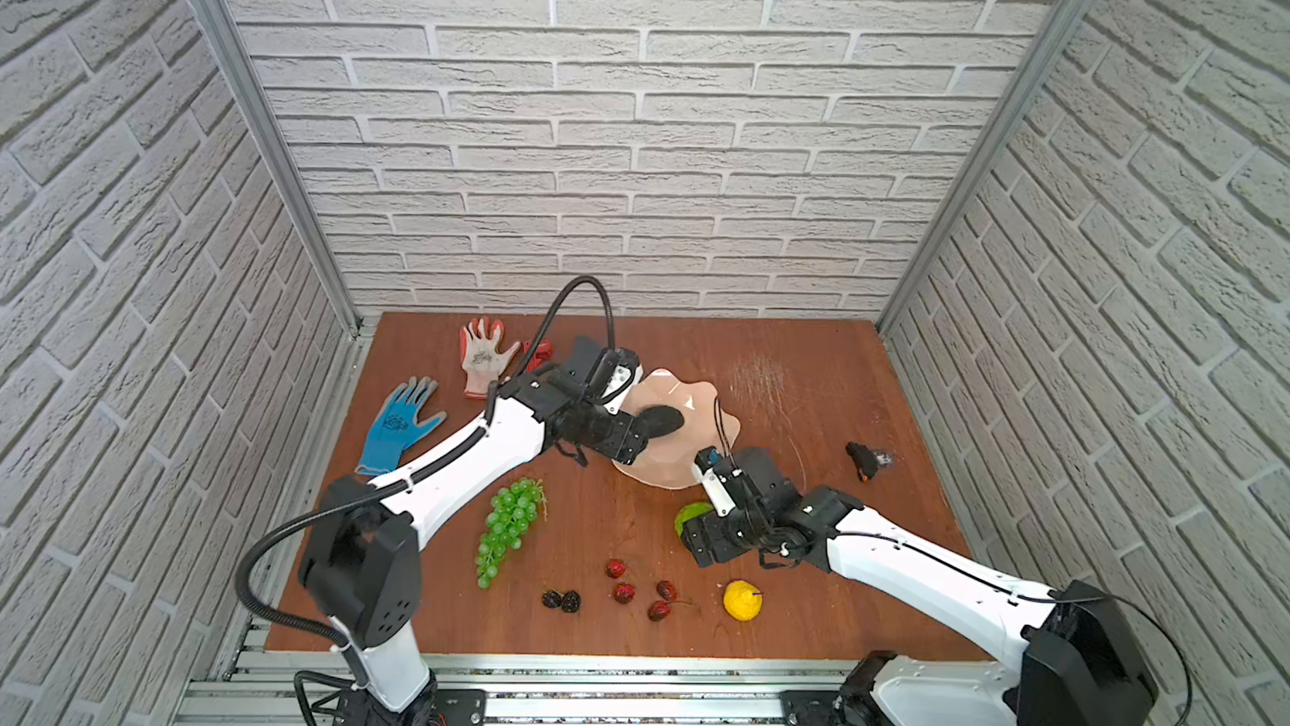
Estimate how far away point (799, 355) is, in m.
1.208
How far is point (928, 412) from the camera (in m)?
1.140
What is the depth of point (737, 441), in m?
0.988
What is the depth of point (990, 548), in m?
0.959
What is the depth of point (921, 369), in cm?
117.4
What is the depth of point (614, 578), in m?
0.876
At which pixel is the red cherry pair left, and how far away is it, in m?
(615, 568), 0.871 m
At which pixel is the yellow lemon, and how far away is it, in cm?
(743, 601), 81.8 cm
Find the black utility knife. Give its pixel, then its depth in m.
(866, 461), 1.015 m
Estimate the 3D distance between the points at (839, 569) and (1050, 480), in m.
0.491
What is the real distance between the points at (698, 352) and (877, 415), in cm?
37.2
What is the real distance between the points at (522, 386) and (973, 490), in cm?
86.5
